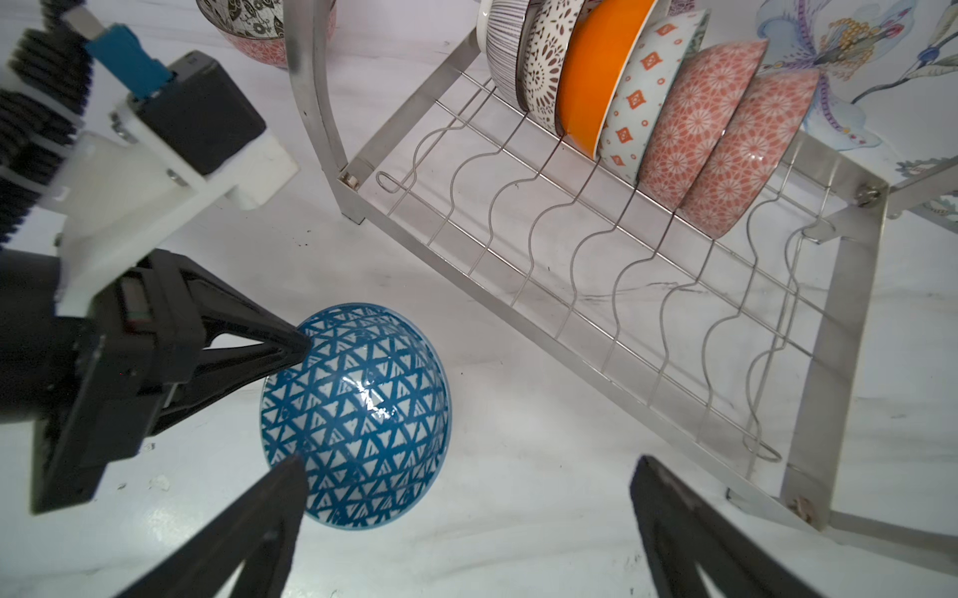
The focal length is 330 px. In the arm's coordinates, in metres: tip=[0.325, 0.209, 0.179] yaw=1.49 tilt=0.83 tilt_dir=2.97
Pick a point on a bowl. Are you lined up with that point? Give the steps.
Bowl: pixel (770, 115)
Spot straight below the gripper: (443, 443)
Offset right in the image ≈ 0.197 m
Offset up in the image ≈ 0.178 m
Image right, in the arm's axes = (cos(yaw), sin(yaw)) = (cos(1.49), sin(1.49)) = (0.081, 0.997)
Image up, in the arm's axes = (-sin(yaw), cos(yaw)) = (-0.997, 0.081)
Move = offset right × image right + offset up × image up = 0.197 × (0.081, 0.997) + 0.178 × (-0.997, 0.081) = (-0.162, 0.211) m
Target = tip + move = (0.325, 0.209) + (-0.162, 0.211) = (0.163, 0.420) m
Length of the move = √((-0.162)² + 0.211²) = 0.266 m
Lined up (within 0.02 m)? 0.266 ≥ 0.02, so no
